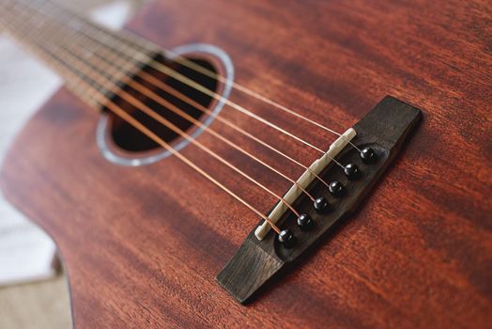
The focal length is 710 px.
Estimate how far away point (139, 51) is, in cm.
58.3
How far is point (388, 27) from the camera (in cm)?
49.0
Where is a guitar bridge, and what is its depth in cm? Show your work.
Position in the image: (333, 197)
Edges: (228, 291), (408, 105)
Size in pixels = √((408 − 228)² + (291 − 105)²) = 259 px
Real size ≈ 15.5 cm
Depth = focal length × real size / size in pixels = 710 × 15.5 / 259 = 42.5 cm
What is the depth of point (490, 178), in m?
0.40
